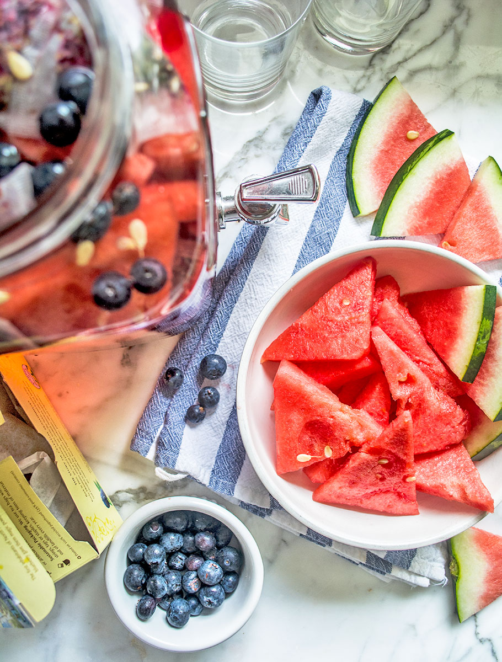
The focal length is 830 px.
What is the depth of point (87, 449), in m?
0.549
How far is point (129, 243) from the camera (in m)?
0.385
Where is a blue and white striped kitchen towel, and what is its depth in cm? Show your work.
Position in the image: (234, 325)
Edge pixels: (250, 508), (314, 91)
Size in the image = sqrt((314 - 250)^2 + (508 - 91)^2) = 422 px
True size: about 27.4 cm
Distance from the camera = focal length * true size / size in the image = 830 * 27.4 / 422 = 53.9 cm
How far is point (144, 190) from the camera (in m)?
0.381
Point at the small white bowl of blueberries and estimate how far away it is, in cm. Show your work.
Position in the image: (182, 574)
Edge pixels: (106, 559), (261, 588)
Size in the image = sqrt((261 - 106)^2 + (588 - 559)^2) = 158 px
True size: about 10.1 cm
Distance from the camera = focal length * true size / size in the image = 830 * 10.1 / 158 = 53.1 cm
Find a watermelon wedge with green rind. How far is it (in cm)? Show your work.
Position in the image: (383, 145)
Edge pixels: (353, 214), (406, 91)
Size in the image = sqrt((406 - 353)^2 + (214 - 91)^2) = 134 px
True size: about 8.8 cm
Distance from the camera = focal length * true size / size in the image = 830 * 8.8 / 134 = 54.5 cm
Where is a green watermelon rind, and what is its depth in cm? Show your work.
Position in the image: (353, 150)
Edge pixels: (352, 215), (395, 76)
Size in the image = sqrt((395 - 352)^2 + (215 - 76)^2) = 145 px
True size: about 9.4 cm
Distance from the camera = focal length * true size / size in the image = 830 * 9.4 / 145 = 53.8 cm
